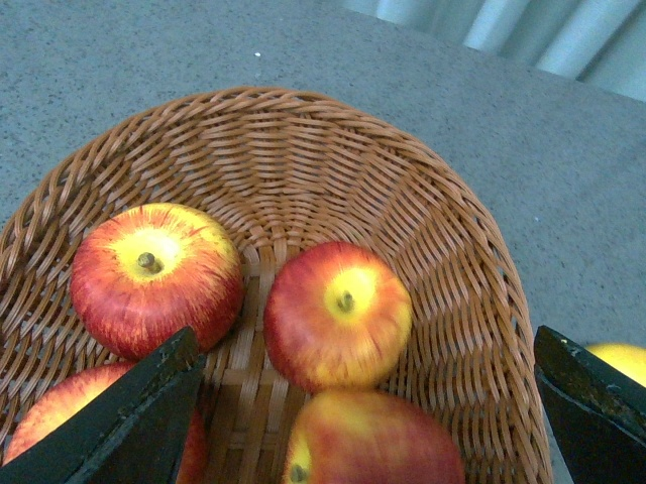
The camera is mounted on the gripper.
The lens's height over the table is 232 millimetres.
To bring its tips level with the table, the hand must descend 136 millimetres.
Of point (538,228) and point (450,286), point (538,228) is lower.
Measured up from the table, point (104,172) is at 56 millimetres.
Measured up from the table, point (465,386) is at 41 millimetres.
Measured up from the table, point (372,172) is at 46 millimetres.
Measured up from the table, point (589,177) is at 0 millimetres.
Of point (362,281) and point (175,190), point (362,281) is higher.
